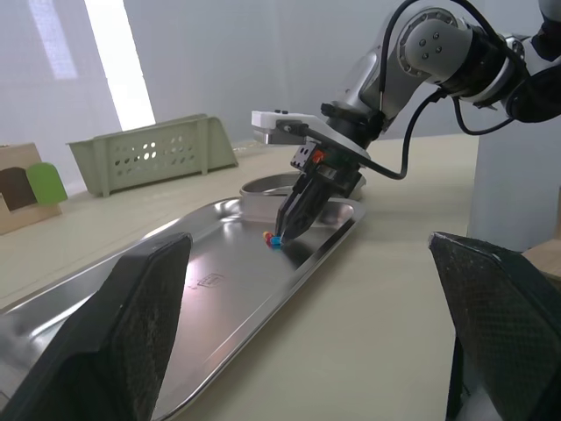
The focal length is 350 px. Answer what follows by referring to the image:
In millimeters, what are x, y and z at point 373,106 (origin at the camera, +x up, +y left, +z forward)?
(102, -88, 337)

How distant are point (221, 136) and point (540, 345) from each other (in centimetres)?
74.0

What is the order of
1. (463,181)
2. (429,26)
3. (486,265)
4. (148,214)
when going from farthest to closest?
(148,214), (463,181), (429,26), (486,265)

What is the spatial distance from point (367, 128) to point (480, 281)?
0.284 meters

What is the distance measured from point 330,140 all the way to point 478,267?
9.78 inches

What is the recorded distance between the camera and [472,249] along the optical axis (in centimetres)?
8.1

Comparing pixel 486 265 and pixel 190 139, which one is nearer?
pixel 486 265

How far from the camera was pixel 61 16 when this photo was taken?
92.5 cm

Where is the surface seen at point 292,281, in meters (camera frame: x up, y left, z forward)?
(-0.053, -0.007, 0.259)

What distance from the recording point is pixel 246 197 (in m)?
0.452

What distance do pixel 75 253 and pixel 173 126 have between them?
1.178 ft

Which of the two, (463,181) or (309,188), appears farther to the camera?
(463,181)

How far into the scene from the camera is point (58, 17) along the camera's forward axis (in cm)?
91.9

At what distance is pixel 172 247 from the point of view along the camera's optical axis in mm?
86

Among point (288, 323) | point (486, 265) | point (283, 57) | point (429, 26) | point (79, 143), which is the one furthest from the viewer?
point (283, 57)

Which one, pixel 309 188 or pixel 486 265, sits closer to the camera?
pixel 486 265

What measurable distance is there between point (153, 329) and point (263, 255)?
279 mm

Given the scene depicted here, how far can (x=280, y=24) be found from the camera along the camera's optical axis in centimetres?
93.5

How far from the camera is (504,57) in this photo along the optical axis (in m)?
0.312

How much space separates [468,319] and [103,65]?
1.215m

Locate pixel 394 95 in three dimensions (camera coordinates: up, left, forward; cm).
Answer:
(11.1, -10.6, 32.9)

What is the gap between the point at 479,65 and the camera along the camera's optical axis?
31.1 cm

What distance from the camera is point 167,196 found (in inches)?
25.38
